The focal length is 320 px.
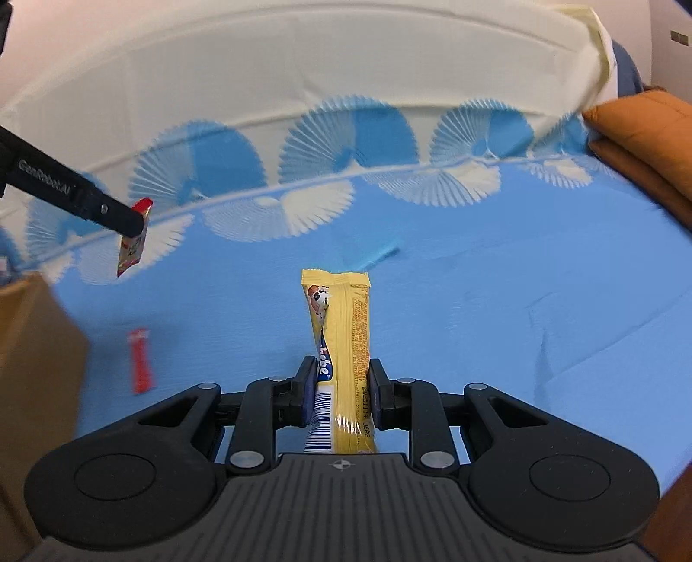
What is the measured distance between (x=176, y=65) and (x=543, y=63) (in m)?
0.802

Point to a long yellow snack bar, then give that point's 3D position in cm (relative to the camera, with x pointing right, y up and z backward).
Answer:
(342, 316), at (-0.1, -1.2, -14.7)

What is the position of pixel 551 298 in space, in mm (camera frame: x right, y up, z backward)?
(246, -10, -328)

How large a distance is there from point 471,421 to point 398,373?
211mm

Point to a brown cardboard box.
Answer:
(30, 346)

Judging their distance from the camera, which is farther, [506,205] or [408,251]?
[506,205]

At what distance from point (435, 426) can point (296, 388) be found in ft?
0.153

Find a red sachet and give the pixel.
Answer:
(141, 361)

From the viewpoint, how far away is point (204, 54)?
41.8 centimetres

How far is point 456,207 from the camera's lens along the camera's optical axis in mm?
483

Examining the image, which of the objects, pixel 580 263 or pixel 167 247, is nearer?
pixel 580 263

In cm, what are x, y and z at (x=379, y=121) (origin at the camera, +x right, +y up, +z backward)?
(6.7, 31.7, -55.2)

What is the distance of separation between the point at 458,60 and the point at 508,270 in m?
0.465

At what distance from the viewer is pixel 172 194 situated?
0.528m

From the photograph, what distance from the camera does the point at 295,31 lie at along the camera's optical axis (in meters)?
0.435

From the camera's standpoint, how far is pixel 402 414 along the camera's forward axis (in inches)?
3.62

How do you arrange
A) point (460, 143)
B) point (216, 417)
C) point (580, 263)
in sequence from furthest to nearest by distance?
1. point (460, 143)
2. point (580, 263)
3. point (216, 417)

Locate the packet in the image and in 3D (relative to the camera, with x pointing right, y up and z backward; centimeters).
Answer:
(131, 253), at (-15.1, 2.6, -19.3)

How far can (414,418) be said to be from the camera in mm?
74

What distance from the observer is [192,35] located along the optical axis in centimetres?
39.1

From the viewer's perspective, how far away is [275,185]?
1.881ft
